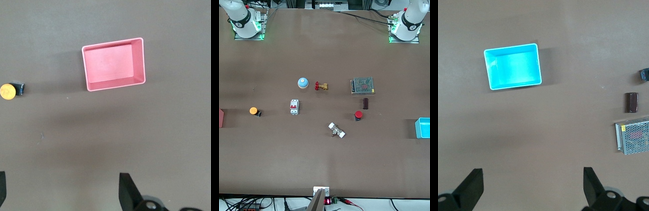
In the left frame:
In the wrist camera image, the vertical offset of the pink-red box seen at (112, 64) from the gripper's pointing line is 5.3 inches up.
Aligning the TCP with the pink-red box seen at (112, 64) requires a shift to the right.
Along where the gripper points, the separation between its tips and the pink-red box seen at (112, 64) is 15.0 inches.
